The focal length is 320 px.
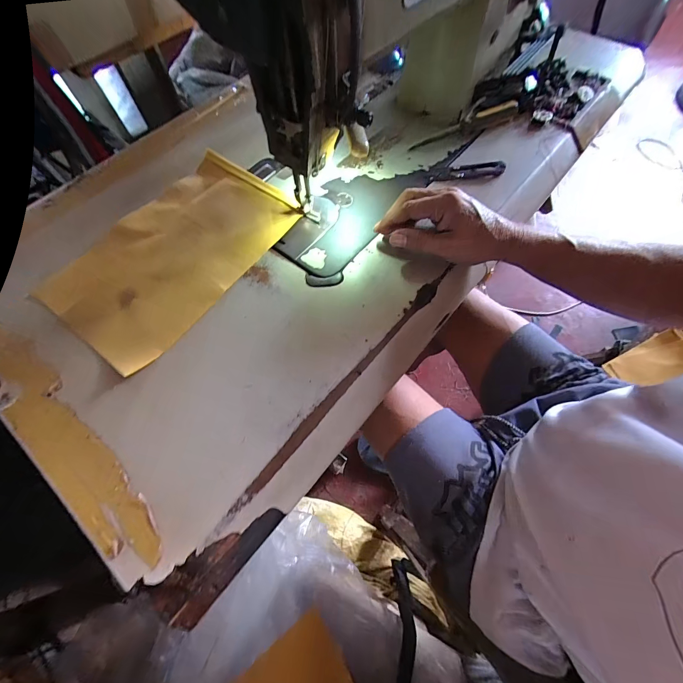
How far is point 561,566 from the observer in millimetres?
266

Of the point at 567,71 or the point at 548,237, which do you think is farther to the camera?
the point at 567,71

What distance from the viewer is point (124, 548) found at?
0.257 meters

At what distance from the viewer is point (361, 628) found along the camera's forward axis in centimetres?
54.1

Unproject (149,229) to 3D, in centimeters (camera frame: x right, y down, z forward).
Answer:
(-24.2, -14.0, 40.0)

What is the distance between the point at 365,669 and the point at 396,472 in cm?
36.4

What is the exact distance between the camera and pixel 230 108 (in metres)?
0.503

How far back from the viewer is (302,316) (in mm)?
341

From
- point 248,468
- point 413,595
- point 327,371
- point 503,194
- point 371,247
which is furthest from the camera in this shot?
point 413,595

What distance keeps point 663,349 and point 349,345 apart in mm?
677

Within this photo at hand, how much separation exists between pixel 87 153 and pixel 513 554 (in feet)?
3.179

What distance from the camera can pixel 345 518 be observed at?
863 millimetres

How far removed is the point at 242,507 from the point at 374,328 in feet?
0.678

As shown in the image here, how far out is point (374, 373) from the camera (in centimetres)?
32.9

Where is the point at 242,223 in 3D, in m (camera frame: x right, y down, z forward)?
(-0.126, -0.150, 0.405)

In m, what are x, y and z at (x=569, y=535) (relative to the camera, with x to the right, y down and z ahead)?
(0.184, 0.157, 0.256)

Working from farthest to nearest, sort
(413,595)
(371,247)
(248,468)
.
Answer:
(413,595) → (371,247) → (248,468)

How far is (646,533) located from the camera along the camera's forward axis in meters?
0.206

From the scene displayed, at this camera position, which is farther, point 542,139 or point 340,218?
point 542,139

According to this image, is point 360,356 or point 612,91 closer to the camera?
point 360,356

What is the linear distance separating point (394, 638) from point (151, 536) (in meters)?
0.501

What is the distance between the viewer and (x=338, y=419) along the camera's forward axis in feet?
1.024

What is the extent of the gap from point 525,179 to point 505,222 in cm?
15.6
